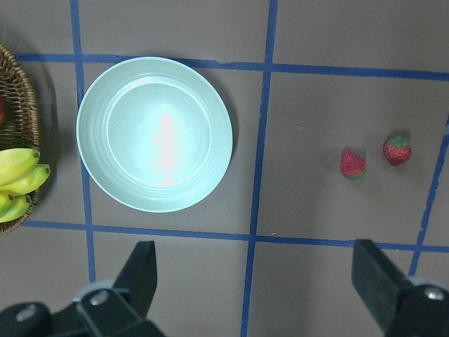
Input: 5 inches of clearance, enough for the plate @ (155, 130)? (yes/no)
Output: no
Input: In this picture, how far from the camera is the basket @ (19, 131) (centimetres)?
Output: 43.0
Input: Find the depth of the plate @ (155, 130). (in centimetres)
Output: 42.7
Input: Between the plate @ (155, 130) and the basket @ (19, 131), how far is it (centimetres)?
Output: 18.0
